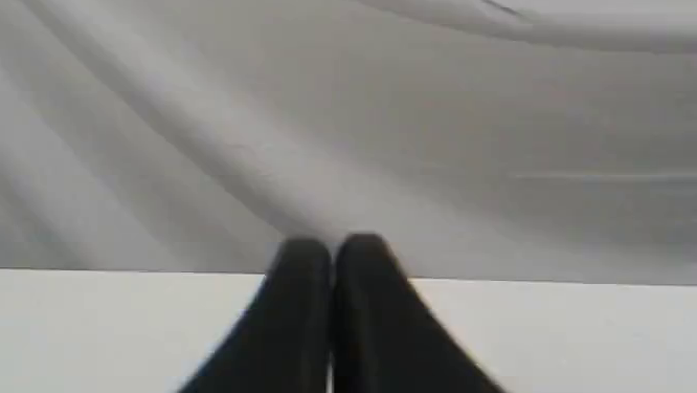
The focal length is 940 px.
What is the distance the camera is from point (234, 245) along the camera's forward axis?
133.5 cm

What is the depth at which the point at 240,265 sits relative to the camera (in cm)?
134.7

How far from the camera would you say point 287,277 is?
108mm

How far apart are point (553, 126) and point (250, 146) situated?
1.344 ft

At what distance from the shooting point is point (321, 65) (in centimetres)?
123.5

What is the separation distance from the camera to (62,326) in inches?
26.38

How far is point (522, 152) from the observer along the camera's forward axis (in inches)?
50.97

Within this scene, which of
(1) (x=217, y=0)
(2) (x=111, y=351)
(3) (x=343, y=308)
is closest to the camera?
(3) (x=343, y=308)

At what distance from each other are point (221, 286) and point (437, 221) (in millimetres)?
641

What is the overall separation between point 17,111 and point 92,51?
13.4 cm

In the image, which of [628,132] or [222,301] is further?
[628,132]

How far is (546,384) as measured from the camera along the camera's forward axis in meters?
0.617

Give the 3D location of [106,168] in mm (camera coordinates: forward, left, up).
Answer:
(1289, 332, 38)

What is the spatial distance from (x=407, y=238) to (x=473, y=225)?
94 mm

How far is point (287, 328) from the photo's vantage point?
93 mm

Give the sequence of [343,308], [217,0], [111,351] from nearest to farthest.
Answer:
[343,308]
[111,351]
[217,0]

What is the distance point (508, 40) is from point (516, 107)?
0.309ft

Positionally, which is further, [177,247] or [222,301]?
[177,247]

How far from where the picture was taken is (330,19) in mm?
1214

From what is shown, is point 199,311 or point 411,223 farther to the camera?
point 411,223

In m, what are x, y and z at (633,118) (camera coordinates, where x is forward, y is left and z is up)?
(1.287, -0.385, 0.106)

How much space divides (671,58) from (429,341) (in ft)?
4.104

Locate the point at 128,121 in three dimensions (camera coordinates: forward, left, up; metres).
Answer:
(1.264, 0.298, 0.101)
